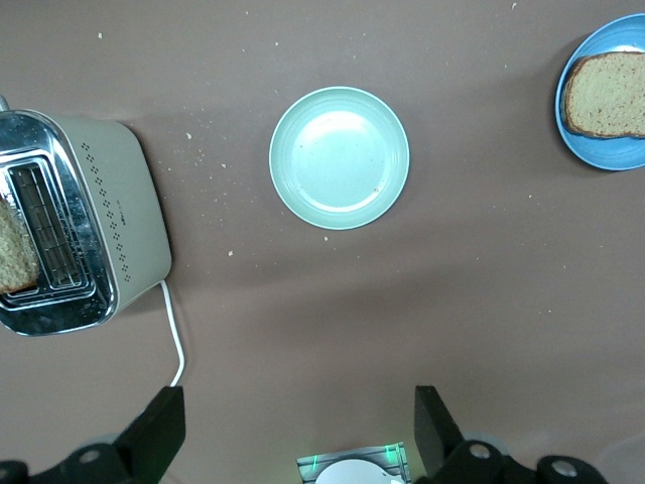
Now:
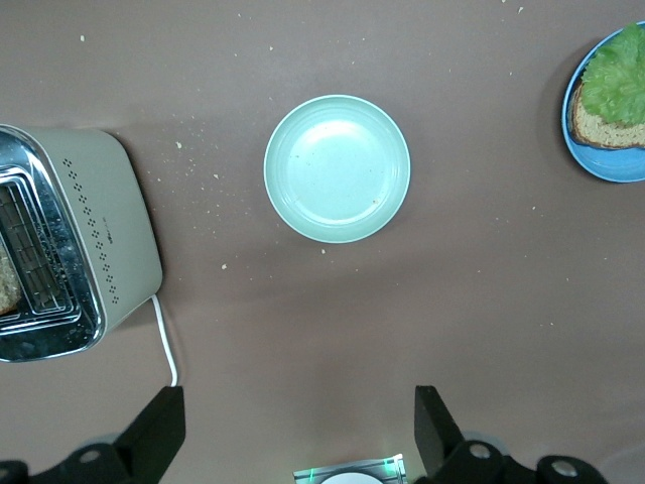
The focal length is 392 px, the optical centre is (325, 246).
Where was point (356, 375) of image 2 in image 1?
[358, 361]
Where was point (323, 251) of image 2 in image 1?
[325, 238]
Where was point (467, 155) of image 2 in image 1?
[464, 145]
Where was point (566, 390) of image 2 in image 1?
[566, 378]
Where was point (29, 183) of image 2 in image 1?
[50, 163]
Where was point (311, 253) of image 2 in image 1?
[315, 240]
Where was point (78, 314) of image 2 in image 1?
[92, 289]
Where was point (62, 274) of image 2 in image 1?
[79, 251]
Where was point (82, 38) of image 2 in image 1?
[99, 36]
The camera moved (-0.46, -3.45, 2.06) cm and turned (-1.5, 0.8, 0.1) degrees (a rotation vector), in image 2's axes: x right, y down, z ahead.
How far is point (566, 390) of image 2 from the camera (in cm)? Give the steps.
Same point in image 1: (566, 378)
Lens distortion: small
Without the rotation = (566, 378) rotated by (1.5, -0.8, -0.1) degrees = (557, 365)
Shift in y = 365 − 390 = -25 px
Pixels from centre = 365 − 246 = 119 px
Depth = (focal length × move down − pixels from centre × move ahead) / shift = (392 × (-3.45) − 119 × 2.06) / (-25) = (-1352.4 − 245.14) / (-25) = -1597.54 / (-25) = 63.9 cm
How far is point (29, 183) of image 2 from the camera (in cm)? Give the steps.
Same point in image 1: (50, 163)
Lens distortion: small
Without the rotation = (50, 163) rotated by (1.5, -0.8, -0.1) degrees = (40, 152)
Shift in y = 152 − 183 = -31 px
Pixels from centre = 152 − 246 = -94 px
Depth = (focal length × move down − pixels from centre × move ahead) / shift = (392 × (-3.45) − (-94) × 2.06) / (-31) = (-1352.4 − (-193.64)) / (-31) = -1158.76 / (-31) = 37.4 cm
